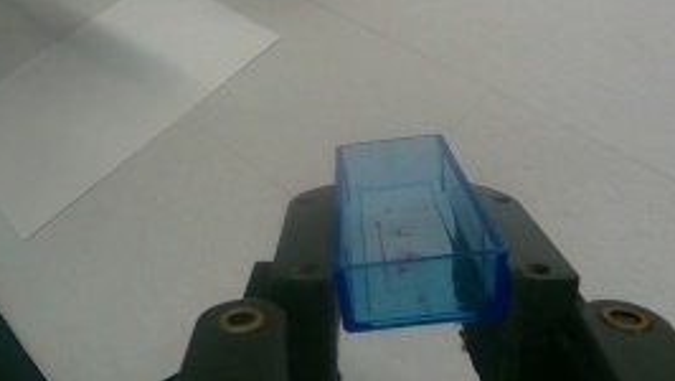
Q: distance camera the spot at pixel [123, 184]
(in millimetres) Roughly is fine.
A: 238
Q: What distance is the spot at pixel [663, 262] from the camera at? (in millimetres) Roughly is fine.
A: 178
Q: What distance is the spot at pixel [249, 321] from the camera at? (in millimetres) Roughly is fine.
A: 73
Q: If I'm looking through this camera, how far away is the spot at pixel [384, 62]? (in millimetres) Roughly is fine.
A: 253
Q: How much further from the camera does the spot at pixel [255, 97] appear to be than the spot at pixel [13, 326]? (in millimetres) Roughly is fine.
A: 48
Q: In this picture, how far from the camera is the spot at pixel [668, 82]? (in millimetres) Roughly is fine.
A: 219
